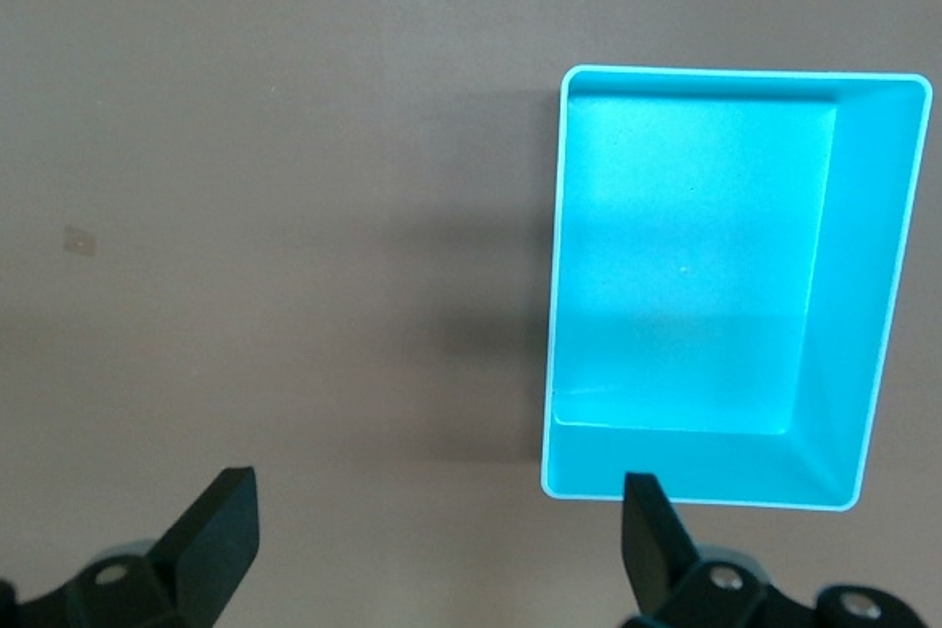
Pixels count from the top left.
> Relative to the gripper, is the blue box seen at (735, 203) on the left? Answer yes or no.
no
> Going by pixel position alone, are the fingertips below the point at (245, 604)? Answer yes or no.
no
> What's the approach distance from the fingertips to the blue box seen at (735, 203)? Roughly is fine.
approximately 37 cm
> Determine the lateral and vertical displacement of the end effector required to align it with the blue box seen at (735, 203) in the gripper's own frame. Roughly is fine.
22 cm to the right, then 7 cm up
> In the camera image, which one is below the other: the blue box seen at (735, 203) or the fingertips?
the fingertips
